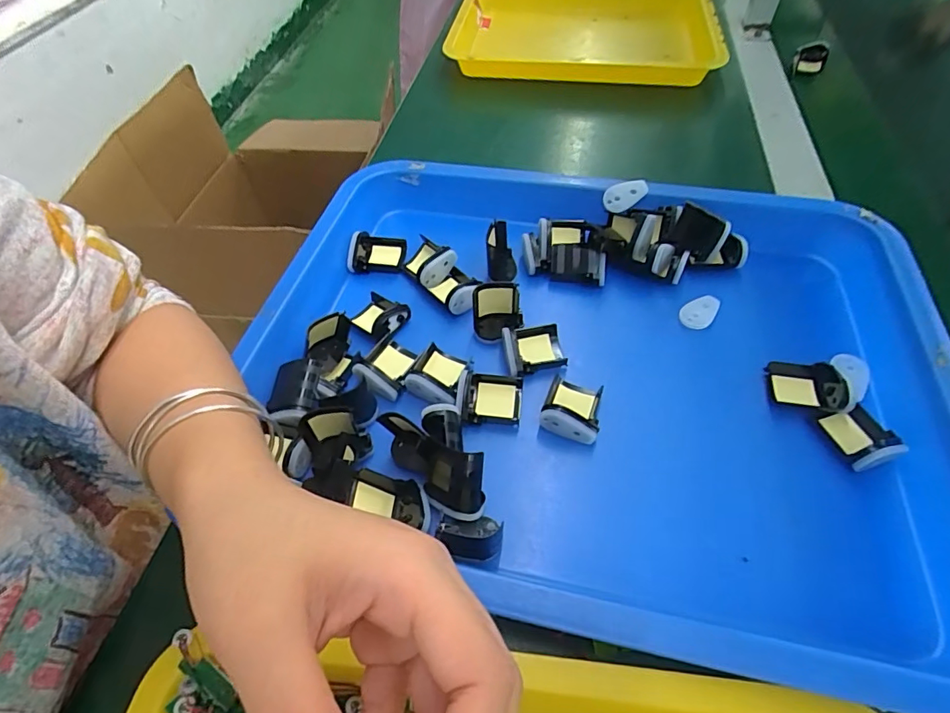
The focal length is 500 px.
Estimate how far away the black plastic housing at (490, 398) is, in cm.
32.5
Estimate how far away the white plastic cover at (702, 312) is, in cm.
36.3
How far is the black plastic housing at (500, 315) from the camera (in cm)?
35.1
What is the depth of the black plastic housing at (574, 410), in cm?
31.8
